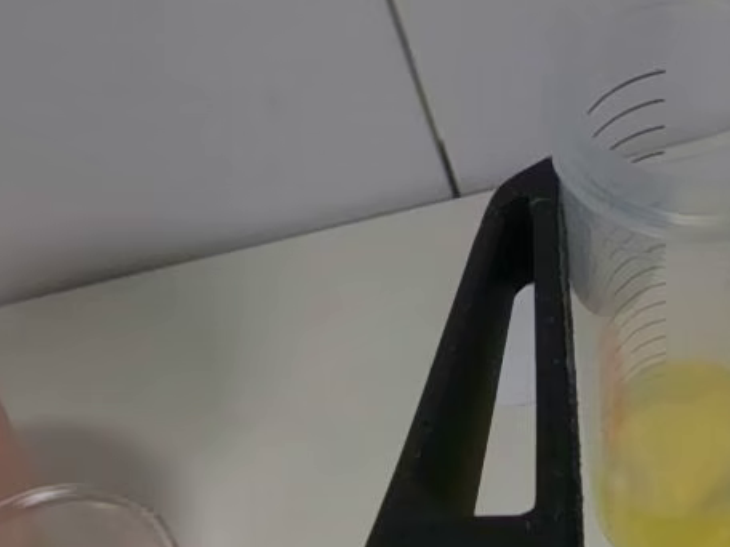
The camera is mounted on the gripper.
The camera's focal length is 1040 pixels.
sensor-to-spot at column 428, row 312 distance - 42.7 cm
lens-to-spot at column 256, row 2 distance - 38.9 cm
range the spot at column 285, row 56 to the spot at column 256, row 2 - 2.5 cm
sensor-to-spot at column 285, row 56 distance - 40.7 cm
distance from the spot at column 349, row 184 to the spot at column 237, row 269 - 6.2 cm
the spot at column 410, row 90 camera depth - 42.0 cm
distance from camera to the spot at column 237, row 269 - 47.3 cm
